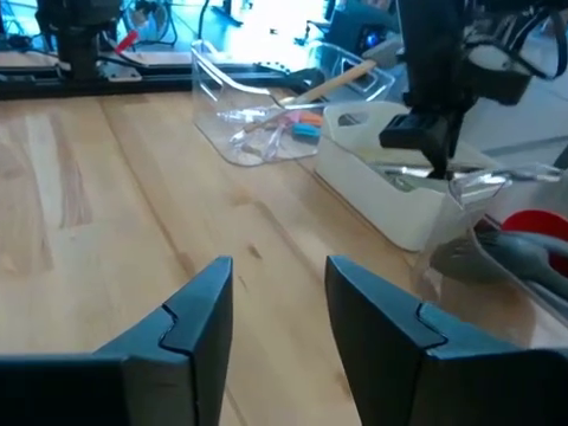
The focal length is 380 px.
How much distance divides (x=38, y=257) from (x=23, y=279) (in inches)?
0.98

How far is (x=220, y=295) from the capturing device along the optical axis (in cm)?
8.0

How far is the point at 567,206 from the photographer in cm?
40.4

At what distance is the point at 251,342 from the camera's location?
29.5cm

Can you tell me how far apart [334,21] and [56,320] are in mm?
3792

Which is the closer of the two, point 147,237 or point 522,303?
point 147,237

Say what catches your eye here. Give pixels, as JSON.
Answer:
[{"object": "white rectangular plastic tray", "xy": [393, 178]}]

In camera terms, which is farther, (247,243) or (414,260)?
(414,260)

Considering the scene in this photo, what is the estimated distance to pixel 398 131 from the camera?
37.4 centimetres

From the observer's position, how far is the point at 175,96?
1.986 feet

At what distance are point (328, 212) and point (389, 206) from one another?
0.230 ft

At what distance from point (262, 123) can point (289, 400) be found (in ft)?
1.16

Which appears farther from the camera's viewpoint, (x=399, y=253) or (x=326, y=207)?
(x=326, y=207)

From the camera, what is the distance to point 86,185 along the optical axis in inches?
15.38

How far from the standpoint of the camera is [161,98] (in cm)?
58.7

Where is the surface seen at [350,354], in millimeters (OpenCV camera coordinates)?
(15, 33, 91)

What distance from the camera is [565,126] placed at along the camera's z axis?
3.69m

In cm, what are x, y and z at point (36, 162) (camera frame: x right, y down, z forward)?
(-27.4, -5.6, 40.1)
